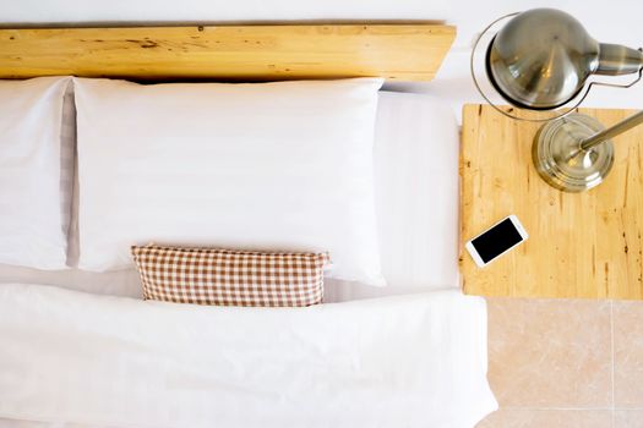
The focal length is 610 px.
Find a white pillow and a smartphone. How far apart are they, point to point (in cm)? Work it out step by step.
White pillow: at (229, 169), depth ≈ 141.0 cm
Smartphone: at (496, 241), depth ≈ 139.1 cm
Gap across the image ≈ 63.7 cm
Depth gap = 141.0 − 139.1 = 1.9 cm
Distance = √(gap across the image² + depth gap²) = √(63.7² + 1.9²) = 63.7 cm
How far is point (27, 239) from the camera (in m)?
1.525
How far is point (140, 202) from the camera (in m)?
1.440
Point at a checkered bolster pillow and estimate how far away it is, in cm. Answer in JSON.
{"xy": [229, 276], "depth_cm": 145.1}
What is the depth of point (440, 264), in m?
1.546
